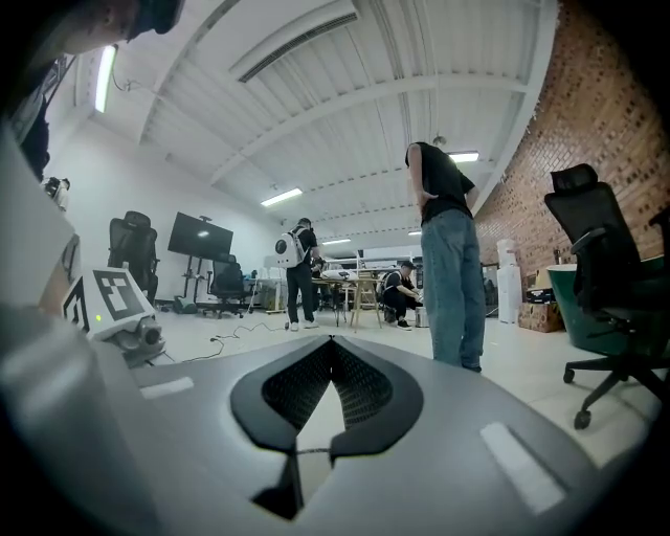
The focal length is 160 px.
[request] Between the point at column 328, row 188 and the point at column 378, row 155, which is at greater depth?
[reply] point at column 328, row 188
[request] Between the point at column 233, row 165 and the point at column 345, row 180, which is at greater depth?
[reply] point at column 345, row 180
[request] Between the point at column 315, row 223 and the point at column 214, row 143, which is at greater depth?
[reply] point at column 315, row 223
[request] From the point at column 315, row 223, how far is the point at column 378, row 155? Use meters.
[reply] 3.22
